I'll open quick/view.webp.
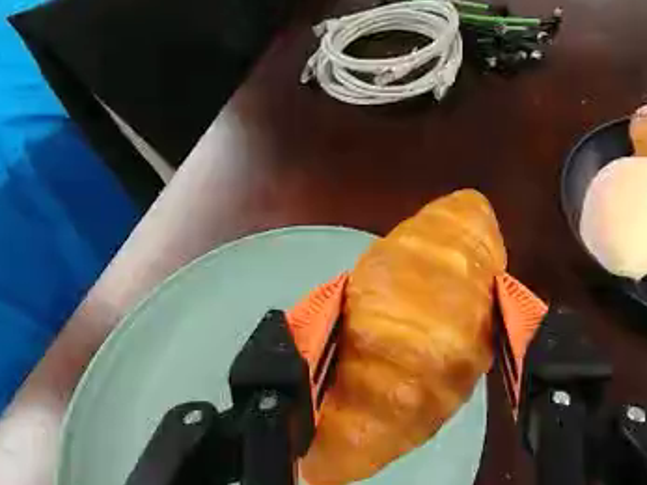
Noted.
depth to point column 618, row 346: 28 centimetres.
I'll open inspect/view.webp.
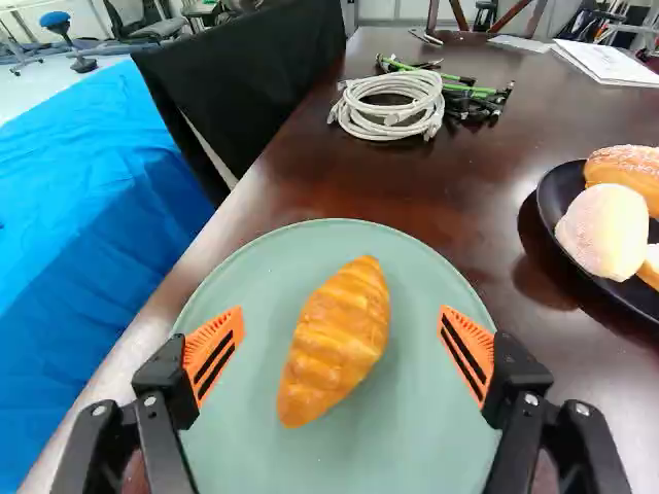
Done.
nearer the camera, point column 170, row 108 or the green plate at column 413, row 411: The green plate at column 413, row 411.
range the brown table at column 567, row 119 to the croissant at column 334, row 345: 57 centimetres.
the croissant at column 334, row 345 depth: 16 centimetres.
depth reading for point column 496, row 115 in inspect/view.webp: 42 centimetres.
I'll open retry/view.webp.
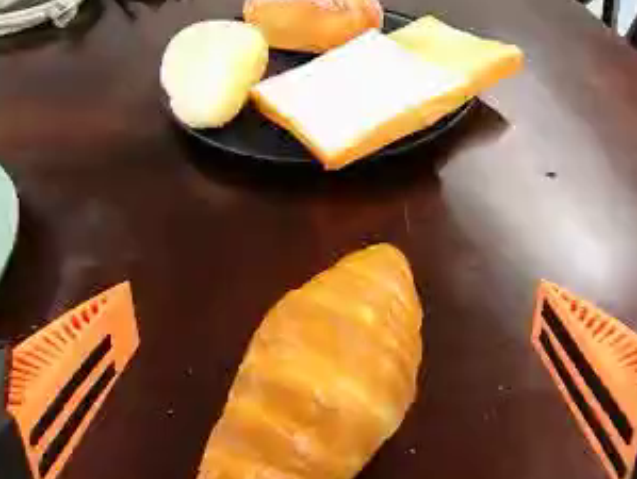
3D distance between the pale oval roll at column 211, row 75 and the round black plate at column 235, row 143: 5 centimetres.
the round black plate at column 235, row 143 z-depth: 35 centimetres.
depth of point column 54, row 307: 27 centimetres.
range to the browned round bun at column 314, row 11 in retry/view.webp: 39 centimetres.
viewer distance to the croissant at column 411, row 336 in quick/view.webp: 15 centimetres.
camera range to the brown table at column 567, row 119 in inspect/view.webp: 42 centimetres.
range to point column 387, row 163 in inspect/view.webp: 35 centimetres.
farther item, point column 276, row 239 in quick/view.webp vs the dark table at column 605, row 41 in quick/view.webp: The dark table at column 605, row 41 in quick/view.webp.
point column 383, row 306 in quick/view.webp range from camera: 16 centimetres.
